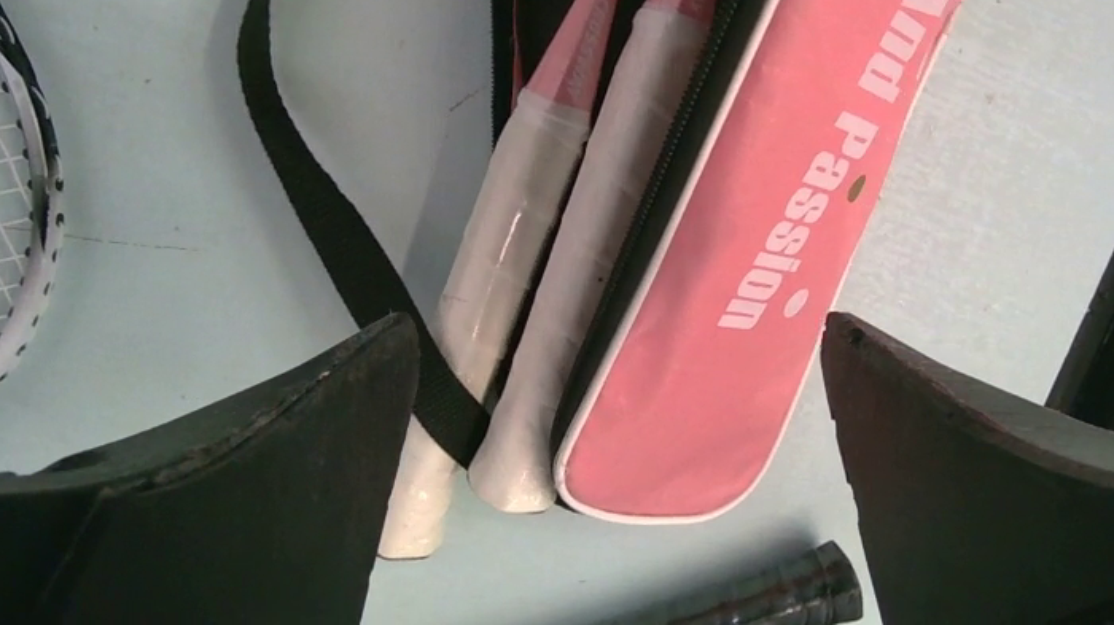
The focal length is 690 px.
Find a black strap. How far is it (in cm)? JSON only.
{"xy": [452, 417], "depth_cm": 22.1}
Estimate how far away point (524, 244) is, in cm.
21.3
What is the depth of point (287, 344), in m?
0.237
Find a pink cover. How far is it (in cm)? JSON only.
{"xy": [681, 417], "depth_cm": 21.1}
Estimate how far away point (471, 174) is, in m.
0.238
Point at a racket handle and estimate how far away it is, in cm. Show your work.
Pixel: (513, 461)
Edges: (504, 509), (665, 11)
Size in the image = √((665 − 504)² + (509 − 11)²) = 523 px
Physical size ≈ 15.9 cm
Depth = focal length × physical size / size in the image = 690 × 15.9 / 523 = 21.0 cm
